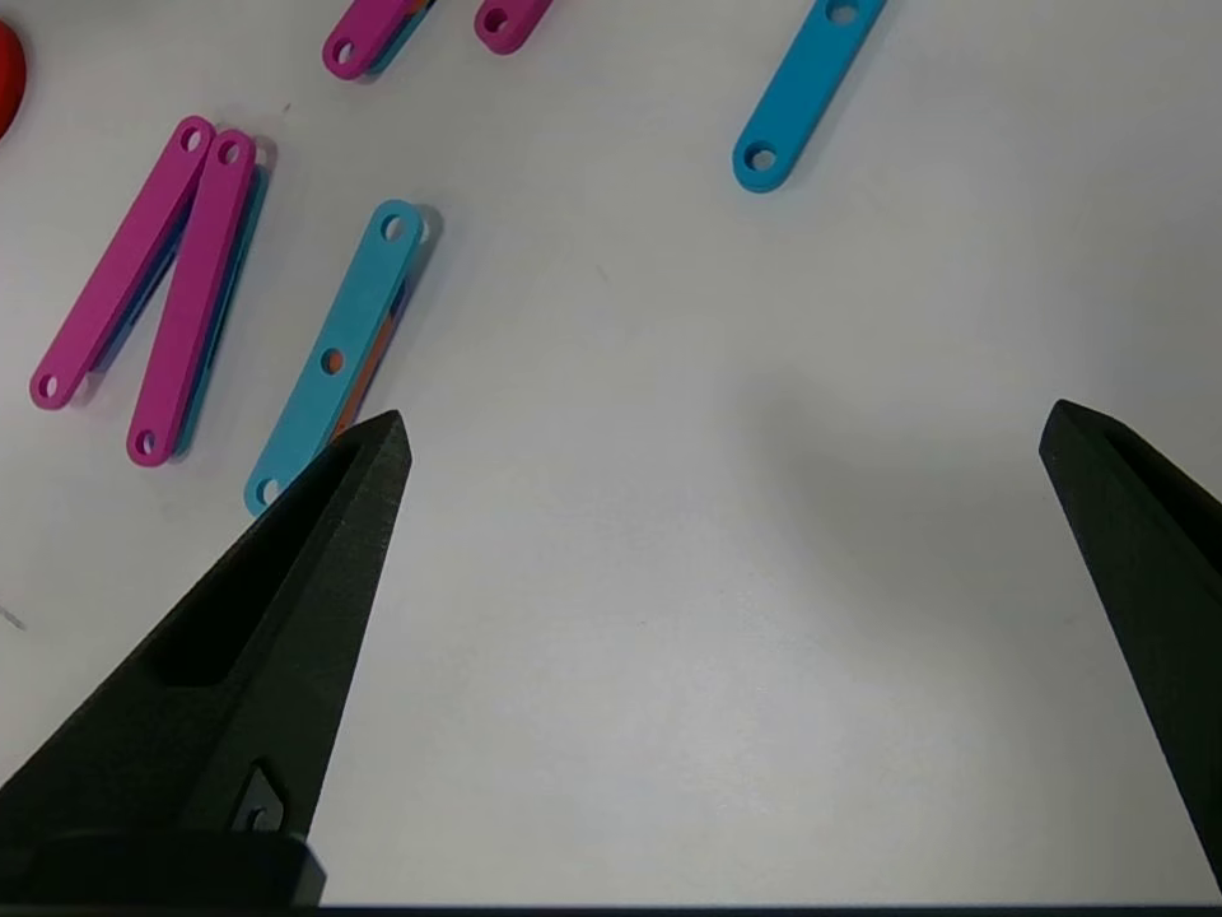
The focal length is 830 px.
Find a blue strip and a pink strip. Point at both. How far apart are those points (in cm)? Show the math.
Blue strip: at (828, 42), depth ≈ 24.9 cm
Pink strip: at (154, 214), depth ≈ 31.4 cm
Offset across the image ≈ 24.6 cm
Depth offset = 31.4 − 24.9 = 6.5 cm
Total distance = √(offset across the image² + depth offset²) = √(24.6² + 6.5²) = 25.4 cm
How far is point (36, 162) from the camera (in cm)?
35.4
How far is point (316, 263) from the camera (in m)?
0.30
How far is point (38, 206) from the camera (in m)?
0.35
